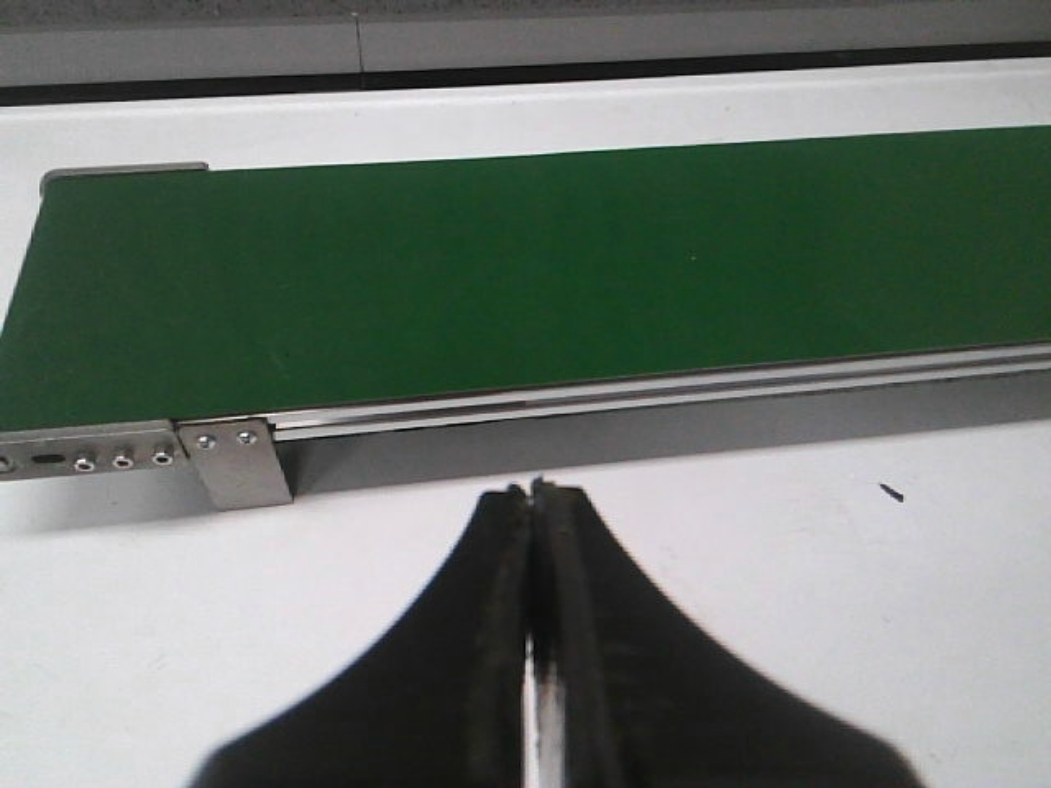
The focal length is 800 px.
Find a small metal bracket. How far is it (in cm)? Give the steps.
Location: (232, 452)
Opposite edges: (199, 474), (273, 450)
Apparent size = √((273 - 199)² + (474 - 450)²) = 78 px
Actual size ≈ 3.5 cm
Depth = focal length · actual size / apparent size = 800 · 3.5 / 78 = 35.9 cm
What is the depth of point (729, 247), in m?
0.395
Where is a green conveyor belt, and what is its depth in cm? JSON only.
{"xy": [250, 291], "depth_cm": 36.2}
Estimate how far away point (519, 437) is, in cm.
40.7
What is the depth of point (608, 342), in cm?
35.4
